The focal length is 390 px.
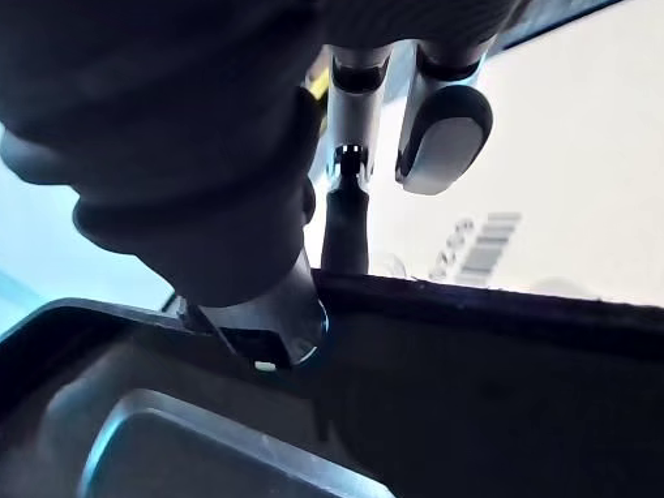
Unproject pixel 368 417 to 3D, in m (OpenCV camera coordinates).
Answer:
(0.009, 0.043, 0.103)

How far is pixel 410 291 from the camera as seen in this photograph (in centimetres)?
10.1

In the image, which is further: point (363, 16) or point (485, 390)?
point (485, 390)

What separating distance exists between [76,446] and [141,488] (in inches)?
1.81

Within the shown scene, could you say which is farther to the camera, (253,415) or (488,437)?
(253,415)

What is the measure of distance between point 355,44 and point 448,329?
70mm

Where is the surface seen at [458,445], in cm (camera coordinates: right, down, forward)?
(2.9, 4.6, 9.7)

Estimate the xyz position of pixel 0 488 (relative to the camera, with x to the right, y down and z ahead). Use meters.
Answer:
(-0.156, 0.114, 0.171)

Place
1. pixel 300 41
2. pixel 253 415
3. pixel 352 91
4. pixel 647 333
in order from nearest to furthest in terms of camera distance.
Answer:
pixel 300 41 → pixel 647 333 → pixel 253 415 → pixel 352 91

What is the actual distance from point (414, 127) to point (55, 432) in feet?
0.65

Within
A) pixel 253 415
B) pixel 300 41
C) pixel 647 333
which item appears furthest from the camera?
pixel 253 415

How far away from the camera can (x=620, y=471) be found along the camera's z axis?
0.09 meters

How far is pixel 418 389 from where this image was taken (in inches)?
3.97

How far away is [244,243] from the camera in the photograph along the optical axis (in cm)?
6.8

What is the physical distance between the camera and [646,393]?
0.09 metres

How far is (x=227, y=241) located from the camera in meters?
0.07

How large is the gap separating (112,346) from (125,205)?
0.14 m

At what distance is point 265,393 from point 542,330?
0.249 ft

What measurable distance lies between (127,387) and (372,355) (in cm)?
11.2

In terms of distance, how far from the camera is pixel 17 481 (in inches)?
6.53

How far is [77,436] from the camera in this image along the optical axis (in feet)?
0.52

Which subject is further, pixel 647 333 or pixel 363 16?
pixel 647 333

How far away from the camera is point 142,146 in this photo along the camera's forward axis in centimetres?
5.0
